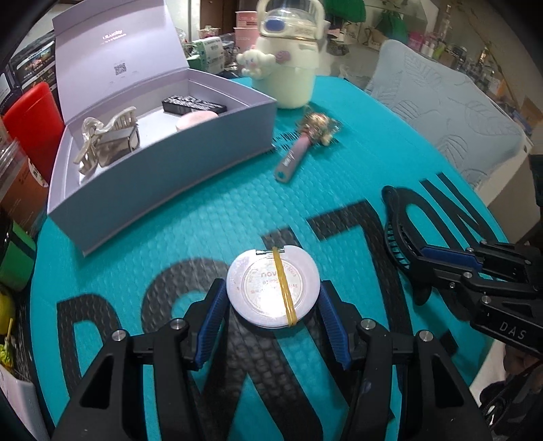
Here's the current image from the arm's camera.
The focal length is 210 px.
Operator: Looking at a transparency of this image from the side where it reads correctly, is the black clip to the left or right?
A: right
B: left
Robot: A
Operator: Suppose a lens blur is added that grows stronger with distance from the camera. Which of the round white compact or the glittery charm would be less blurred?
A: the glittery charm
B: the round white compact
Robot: B
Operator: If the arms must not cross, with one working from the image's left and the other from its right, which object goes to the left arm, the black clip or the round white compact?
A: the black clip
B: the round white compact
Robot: B
